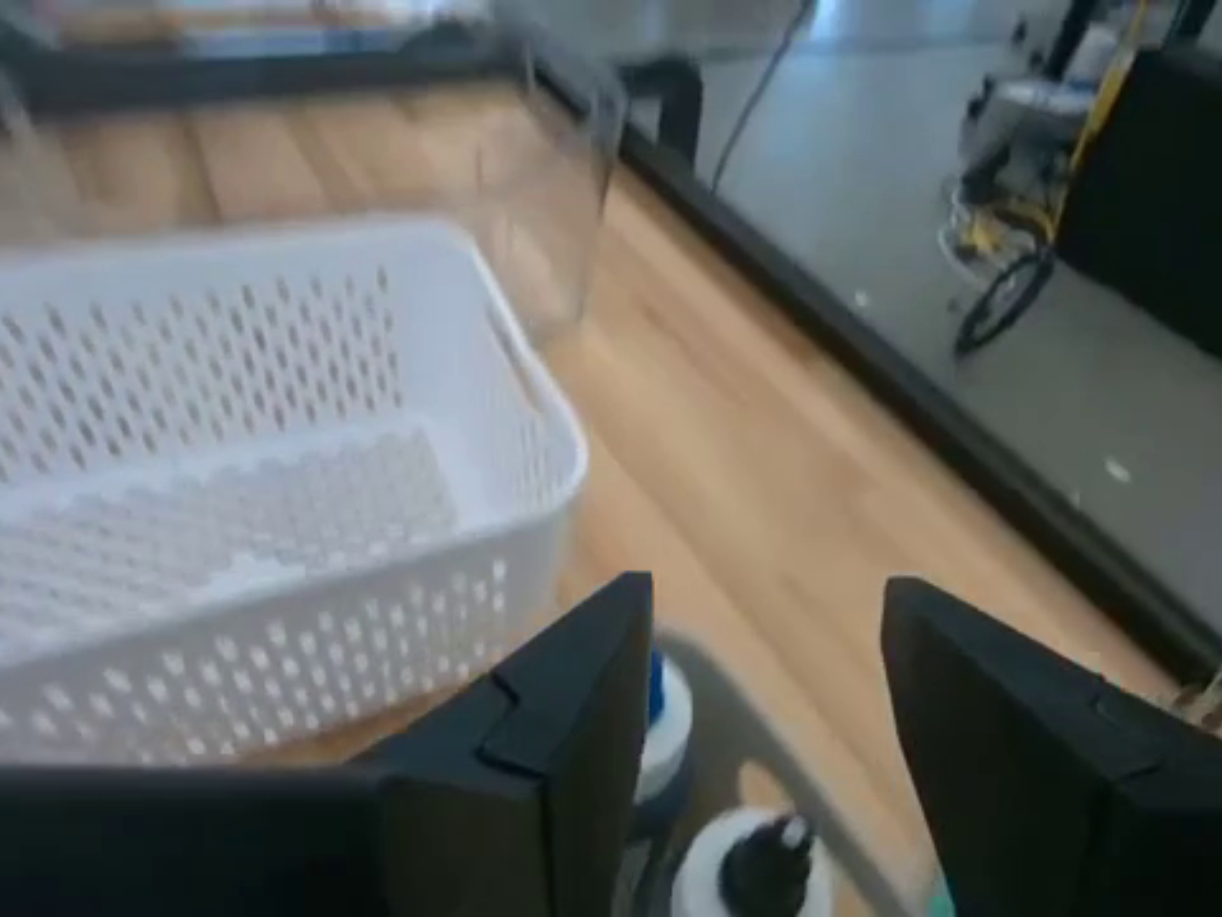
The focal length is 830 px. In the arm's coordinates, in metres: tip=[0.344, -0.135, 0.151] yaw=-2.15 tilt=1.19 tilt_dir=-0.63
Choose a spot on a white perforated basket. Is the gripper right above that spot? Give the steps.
White perforated basket: at (202, 510)
Spot straight below the gripper: below the picture
Gap right in the picture ≈ -0.172 m
Gap up in the picture ≈ 0.136 m
Picture right, in the arm's axes = (cos(yaw), sin(yaw)) = (cos(-2.15), sin(-2.15)) = (-0.547, -0.837)
Picture up, in the arm's axes = (-sin(yaw), cos(yaw)) = (0.837, -0.547)
Move = gap right × picture right + gap up × picture up = -0.172 × (-0.547, -0.837) + 0.136 × (0.837, -0.547) = (0.208, 0.070) m
New position = tip + move = (0.344, -0.135) + (0.208, 0.070) = (0.552, -0.065) m
Length of the move = √(0.208² + 0.070²) = 0.219 m
Lined up (within 0.02 m)? 0.219 ≥ 0.02, so no
